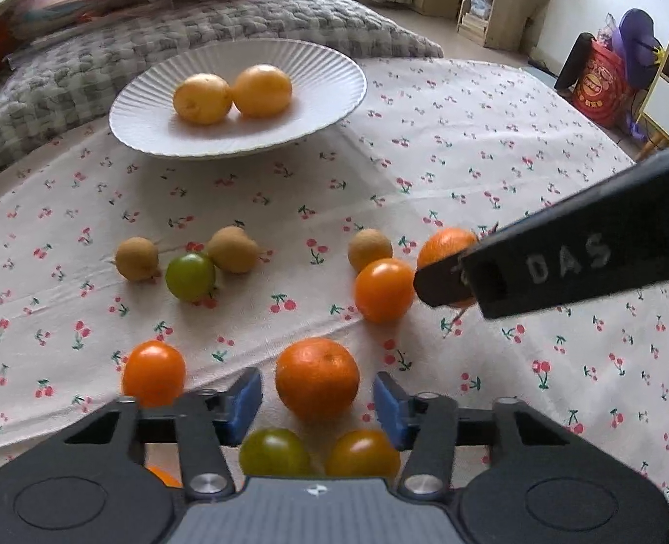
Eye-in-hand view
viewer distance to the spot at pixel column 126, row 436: 68 mm.
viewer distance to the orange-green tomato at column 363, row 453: 131 mm.
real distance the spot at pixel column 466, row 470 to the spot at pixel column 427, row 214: 162 mm.
